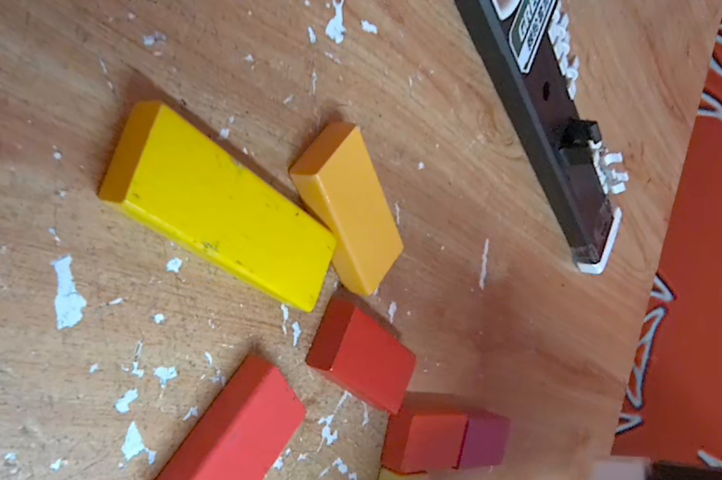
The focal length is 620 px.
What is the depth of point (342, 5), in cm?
23.6
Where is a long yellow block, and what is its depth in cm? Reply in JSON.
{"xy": [174, 179], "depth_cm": 17.9}
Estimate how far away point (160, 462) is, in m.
0.214
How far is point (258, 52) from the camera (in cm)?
21.1
